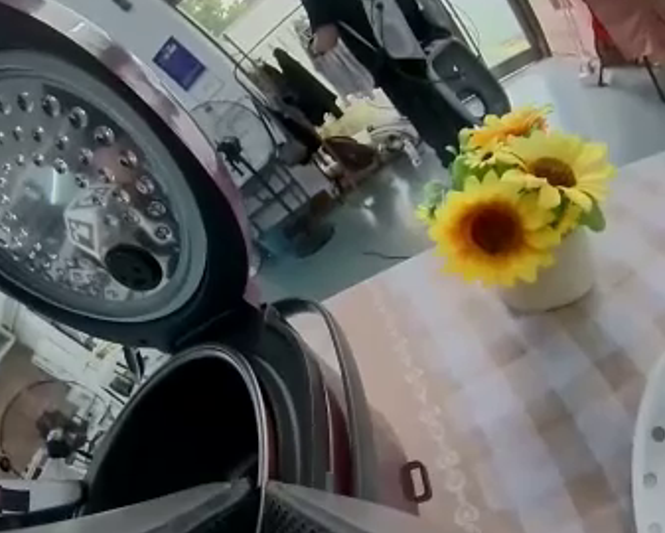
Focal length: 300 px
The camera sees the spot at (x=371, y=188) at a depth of 2.64 m.
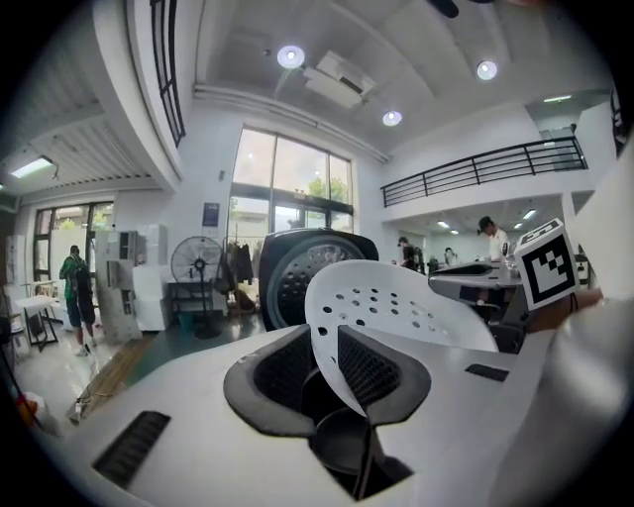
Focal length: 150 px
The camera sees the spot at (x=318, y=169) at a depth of 3.98 m.
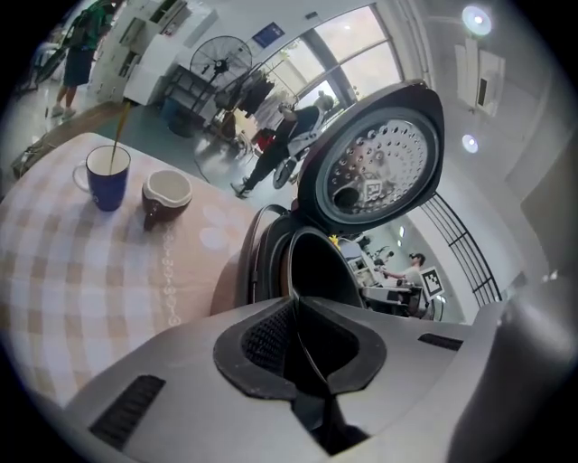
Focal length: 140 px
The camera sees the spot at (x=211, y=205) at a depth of 0.33 m.
